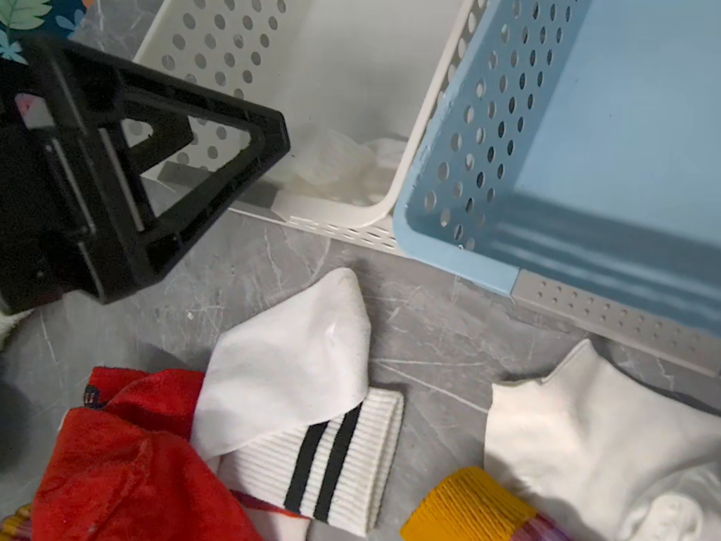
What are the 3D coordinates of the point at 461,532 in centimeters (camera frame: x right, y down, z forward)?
(4.5, 11.1, 20.2)

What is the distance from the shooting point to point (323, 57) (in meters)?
0.396

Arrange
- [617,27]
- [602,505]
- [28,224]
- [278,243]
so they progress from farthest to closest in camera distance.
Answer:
1. [278,243]
2. [617,27]
3. [602,505]
4. [28,224]

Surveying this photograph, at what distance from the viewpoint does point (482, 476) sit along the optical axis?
221 mm

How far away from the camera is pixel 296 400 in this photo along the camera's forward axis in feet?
0.959

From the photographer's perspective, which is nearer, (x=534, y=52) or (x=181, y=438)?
(x=534, y=52)

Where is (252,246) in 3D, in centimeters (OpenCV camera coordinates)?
(-6.9, -1.4, 37.2)

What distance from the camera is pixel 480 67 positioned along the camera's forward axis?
225 mm

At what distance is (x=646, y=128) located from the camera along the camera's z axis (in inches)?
9.75

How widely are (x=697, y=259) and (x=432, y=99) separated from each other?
15.4 centimetres

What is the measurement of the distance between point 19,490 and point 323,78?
34.3 centimetres

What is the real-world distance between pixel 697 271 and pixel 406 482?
0.188 metres

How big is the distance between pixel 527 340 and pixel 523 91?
0.131 m

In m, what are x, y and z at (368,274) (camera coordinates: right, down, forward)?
(0.008, 0.003, 0.315)

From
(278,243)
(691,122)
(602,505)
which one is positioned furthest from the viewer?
(278,243)

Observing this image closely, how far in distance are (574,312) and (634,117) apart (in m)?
0.160

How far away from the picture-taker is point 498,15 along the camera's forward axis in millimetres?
224

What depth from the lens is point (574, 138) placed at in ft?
0.882

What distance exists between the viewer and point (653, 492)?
0.176 meters

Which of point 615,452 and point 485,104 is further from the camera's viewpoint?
point 485,104

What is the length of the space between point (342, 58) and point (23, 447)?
13.64 inches

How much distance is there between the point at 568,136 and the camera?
0.271 meters

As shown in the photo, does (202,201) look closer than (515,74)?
Yes
